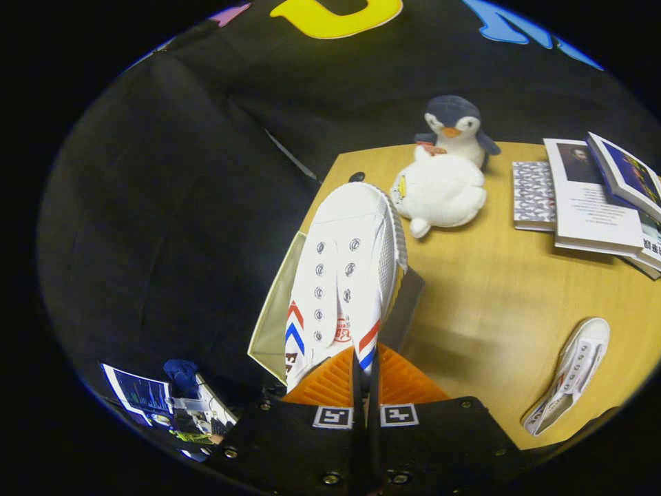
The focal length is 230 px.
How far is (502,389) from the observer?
0.199 m

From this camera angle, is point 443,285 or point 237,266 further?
point 237,266

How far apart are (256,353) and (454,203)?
44.9 cm

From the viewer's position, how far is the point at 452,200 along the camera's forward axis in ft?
1.072

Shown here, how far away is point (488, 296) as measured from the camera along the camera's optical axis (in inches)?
11.66

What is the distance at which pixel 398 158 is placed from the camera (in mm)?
609

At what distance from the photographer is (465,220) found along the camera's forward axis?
34.1 centimetres

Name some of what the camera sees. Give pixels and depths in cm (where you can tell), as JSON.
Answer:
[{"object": "white plush toy", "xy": [439, 193], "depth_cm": 33.5}, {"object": "lit screen", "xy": [139, 394]}, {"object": "light wooden table", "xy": [497, 303], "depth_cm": 28.0}, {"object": "orange beak", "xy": [456, 127], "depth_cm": 29.0}]

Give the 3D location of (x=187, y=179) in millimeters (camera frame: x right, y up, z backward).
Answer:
(-565, 303, -711)

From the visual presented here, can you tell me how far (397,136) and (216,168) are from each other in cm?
69.3

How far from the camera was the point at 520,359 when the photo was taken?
20.8 centimetres

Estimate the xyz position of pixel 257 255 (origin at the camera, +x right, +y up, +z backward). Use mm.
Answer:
(-334, -38, -989)

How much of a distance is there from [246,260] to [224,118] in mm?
722

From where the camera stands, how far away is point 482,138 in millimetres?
304

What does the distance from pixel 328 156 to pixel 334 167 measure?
0.481 feet

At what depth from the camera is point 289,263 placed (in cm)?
39.2

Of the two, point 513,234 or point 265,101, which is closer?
point 513,234

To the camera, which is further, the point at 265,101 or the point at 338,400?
the point at 265,101
